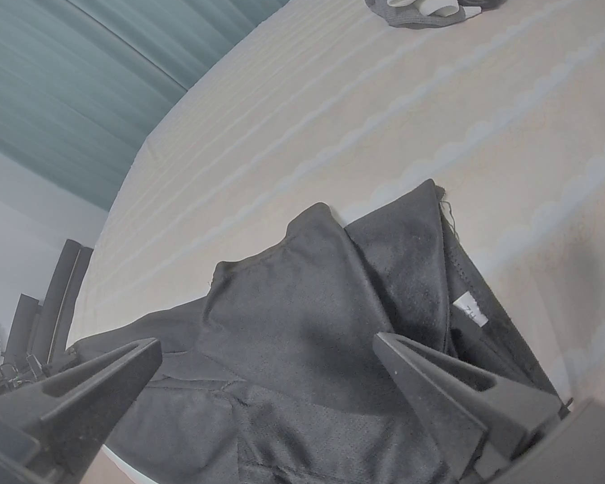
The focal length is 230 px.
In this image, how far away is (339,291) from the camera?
0.149 meters

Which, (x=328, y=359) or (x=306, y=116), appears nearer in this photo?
(x=328, y=359)

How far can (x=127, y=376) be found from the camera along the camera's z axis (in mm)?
58

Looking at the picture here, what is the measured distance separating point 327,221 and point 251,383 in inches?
5.33

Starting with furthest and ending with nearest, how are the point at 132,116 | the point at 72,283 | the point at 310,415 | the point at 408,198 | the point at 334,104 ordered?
1. the point at 72,283
2. the point at 132,116
3. the point at 334,104
4. the point at 408,198
5. the point at 310,415

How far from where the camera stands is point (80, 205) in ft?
5.337

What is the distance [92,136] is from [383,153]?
6.882 feet

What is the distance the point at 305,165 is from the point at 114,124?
1845mm

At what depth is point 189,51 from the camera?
1.006 metres

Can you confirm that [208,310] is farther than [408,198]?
Yes

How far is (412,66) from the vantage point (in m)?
0.204

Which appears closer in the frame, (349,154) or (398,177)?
(398,177)

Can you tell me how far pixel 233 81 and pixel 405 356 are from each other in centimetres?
71.5

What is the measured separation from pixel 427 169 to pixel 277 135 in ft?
0.662

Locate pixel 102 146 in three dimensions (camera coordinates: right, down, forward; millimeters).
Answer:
(-1568, -747, 1333)

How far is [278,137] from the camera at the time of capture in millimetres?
287

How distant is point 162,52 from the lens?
95.8 cm

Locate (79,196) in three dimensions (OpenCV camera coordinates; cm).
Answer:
(-217.2, -41.7, 162.6)

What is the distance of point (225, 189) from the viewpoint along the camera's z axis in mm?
311

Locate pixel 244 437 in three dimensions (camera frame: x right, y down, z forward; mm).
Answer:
(-36, 144, 139)

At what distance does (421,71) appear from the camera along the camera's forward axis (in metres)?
0.195

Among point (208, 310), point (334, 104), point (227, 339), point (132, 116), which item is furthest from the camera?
point (132, 116)

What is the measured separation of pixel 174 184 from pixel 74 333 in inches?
25.43
